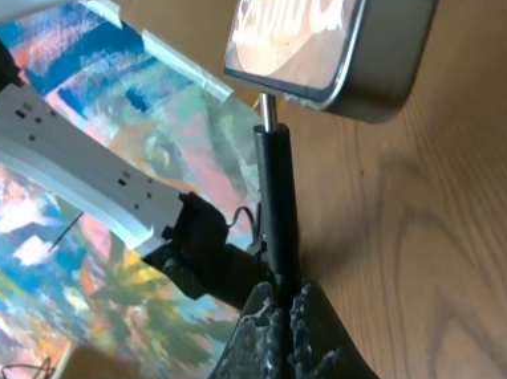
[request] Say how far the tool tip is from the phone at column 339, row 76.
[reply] about 2.6 in
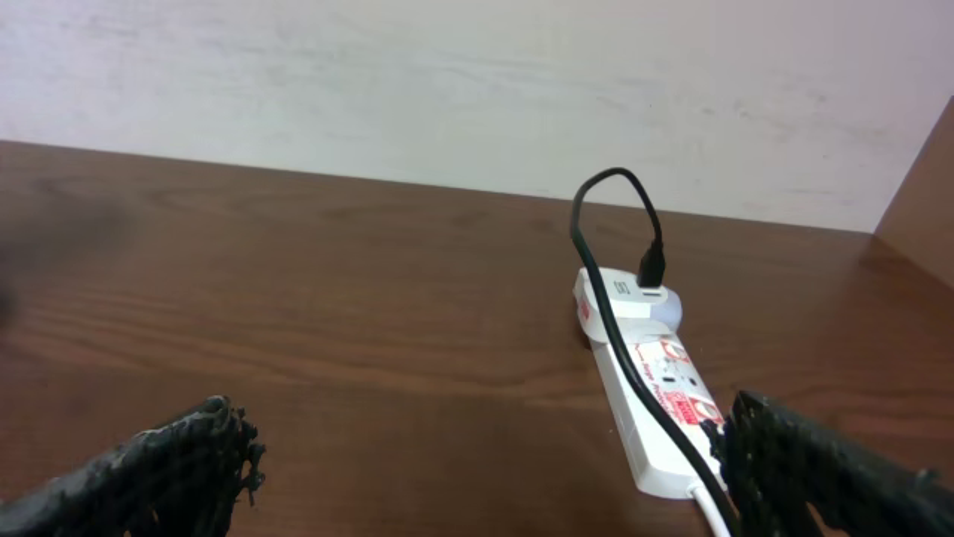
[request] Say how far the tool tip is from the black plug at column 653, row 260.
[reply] about 11.4 in
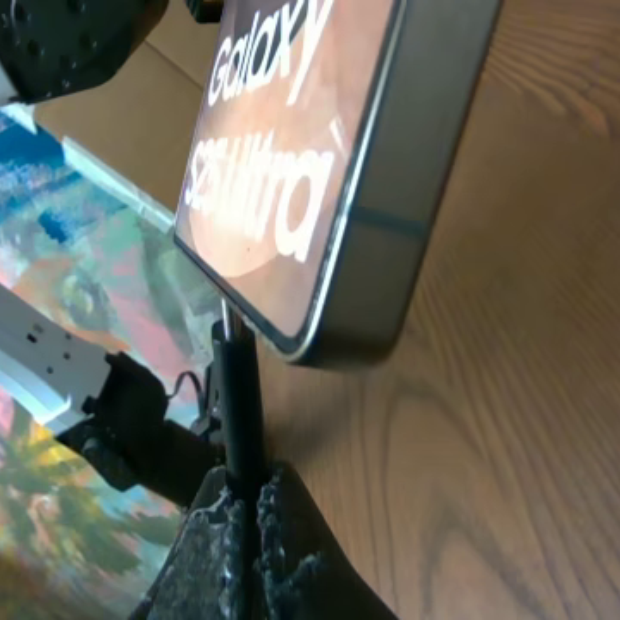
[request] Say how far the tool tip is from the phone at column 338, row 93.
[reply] about 2.8 in
